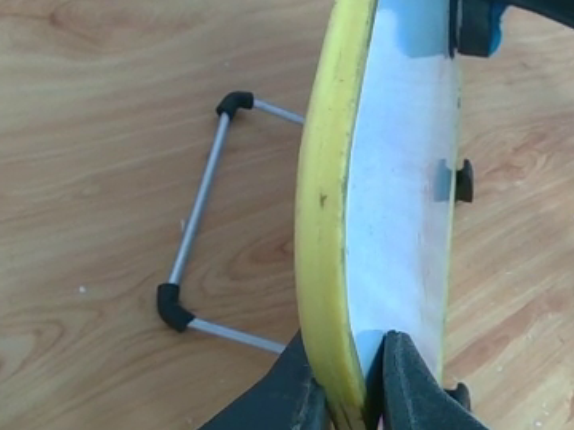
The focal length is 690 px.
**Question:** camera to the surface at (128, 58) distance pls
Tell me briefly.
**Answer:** The surface at (128, 58) sits about 408 millimetres away.

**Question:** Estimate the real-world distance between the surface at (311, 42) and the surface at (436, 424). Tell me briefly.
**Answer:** Looks like 423 millimetres.

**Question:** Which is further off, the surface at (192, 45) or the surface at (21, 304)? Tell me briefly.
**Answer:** The surface at (192, 45) is further away.

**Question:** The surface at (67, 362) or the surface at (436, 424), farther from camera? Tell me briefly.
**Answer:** I think the surface at (67, 362).

